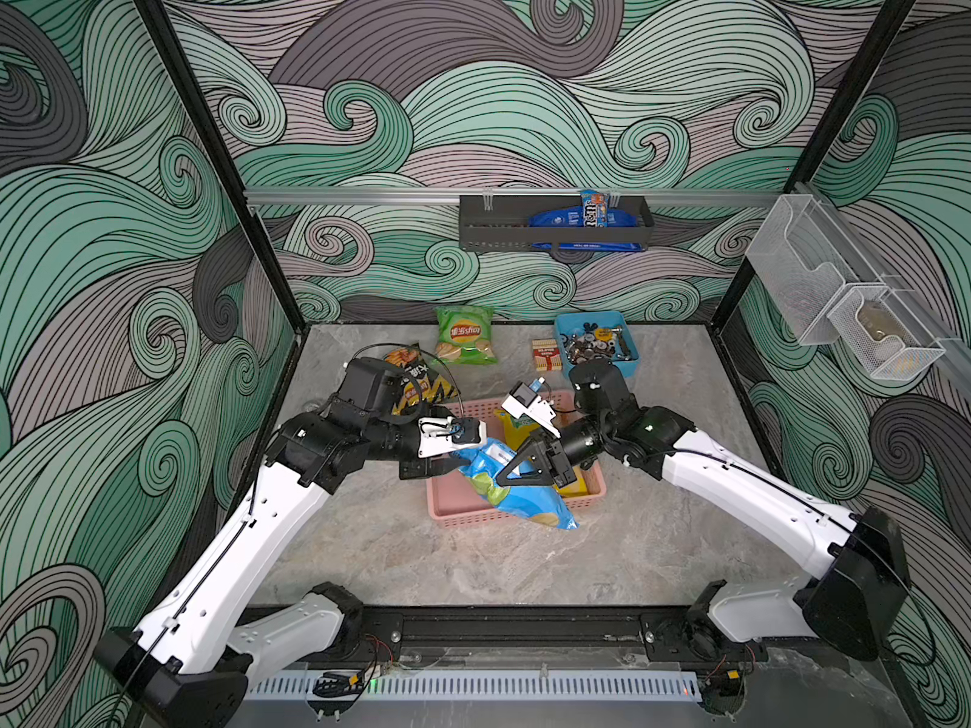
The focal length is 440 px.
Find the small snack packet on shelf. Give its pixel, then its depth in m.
(595, 202), 0.924 m
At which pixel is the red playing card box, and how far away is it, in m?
(547, 358), 1.135 m
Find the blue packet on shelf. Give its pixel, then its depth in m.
(564, 216), 0.949 m
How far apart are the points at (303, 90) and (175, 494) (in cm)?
77.6
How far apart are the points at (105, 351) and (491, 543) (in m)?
0.707
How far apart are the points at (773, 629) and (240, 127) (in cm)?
120.4
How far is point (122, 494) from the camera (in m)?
0.676
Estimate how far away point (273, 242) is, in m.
1.076
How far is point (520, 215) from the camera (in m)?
0.976
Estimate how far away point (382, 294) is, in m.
1.245
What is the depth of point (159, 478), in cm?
75.0
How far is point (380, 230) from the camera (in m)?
1.057
